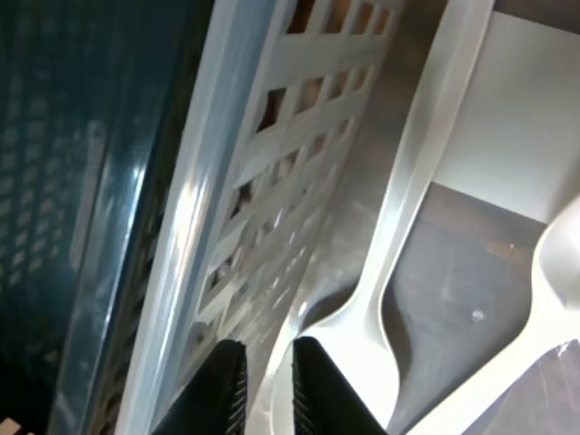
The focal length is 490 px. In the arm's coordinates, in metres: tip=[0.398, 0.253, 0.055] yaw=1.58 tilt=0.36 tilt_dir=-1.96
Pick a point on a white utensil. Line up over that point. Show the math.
White utensil: at (350, 334)
Where the gripper would land: (326, 255)
Error right in the image: about 0.009 m
Error up in the image: about -0.026 m
Image right, in the arm's axes = (cos(yaw), sin(yaw)) = (cos(1.58), sin(1.58)) = (-0.009, 1.000)
Image up, in the arm's axes = (-sin(yaw), cos(yaw)) = (-1.000, -0.009)
Move = error right * image right + error up * image up = 0.009 * (-0.009, 1.000) + (-0.026) * (-1.000, -0.009) = (0.026, 0.009) m
New position = tip + move = (0.398, 0.253) + (0.026, 0.009) = (0.424, 0.262) m
Distance to move = sqrt(0.026^2 + 0.009^2) = 0.028 m
Lined up before the move (within 0.02 m)? 0.028 >= 0.02, so no
